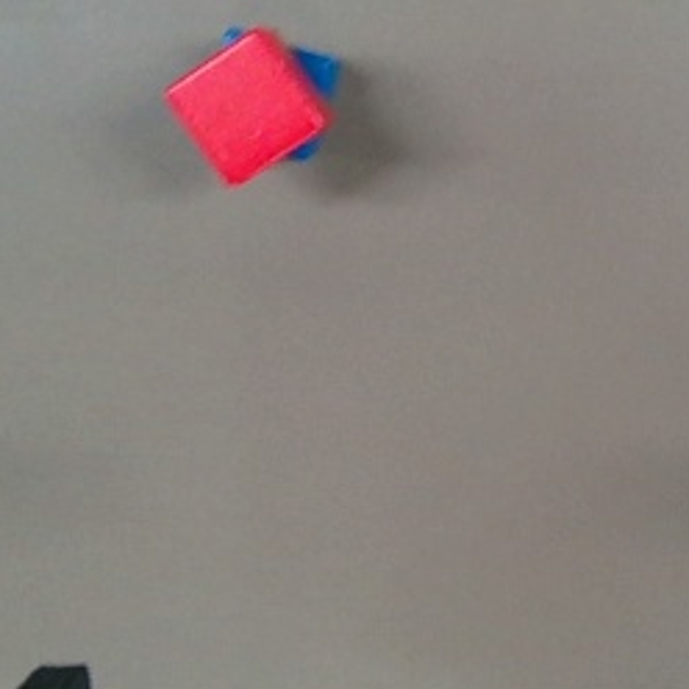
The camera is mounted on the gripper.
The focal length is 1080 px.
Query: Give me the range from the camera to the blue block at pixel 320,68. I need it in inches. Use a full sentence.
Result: The range from the camera to the blue block at pixel 320,68 is 19.8 in.
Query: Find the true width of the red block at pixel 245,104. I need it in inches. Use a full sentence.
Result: Edge to edge, the red block at pixel 245,104 spans 2.1 in.
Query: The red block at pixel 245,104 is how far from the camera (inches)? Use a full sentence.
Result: Relative to the camera, the red block at pixel 245,104 sits at a depth of 17.7 in.
